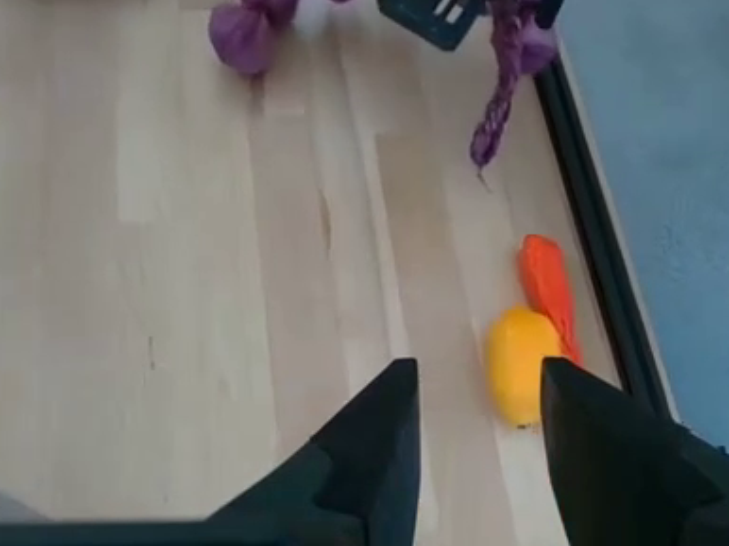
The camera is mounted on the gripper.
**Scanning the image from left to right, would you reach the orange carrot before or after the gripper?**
After

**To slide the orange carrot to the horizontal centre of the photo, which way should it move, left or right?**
Left

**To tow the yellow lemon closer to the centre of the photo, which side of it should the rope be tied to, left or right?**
Left

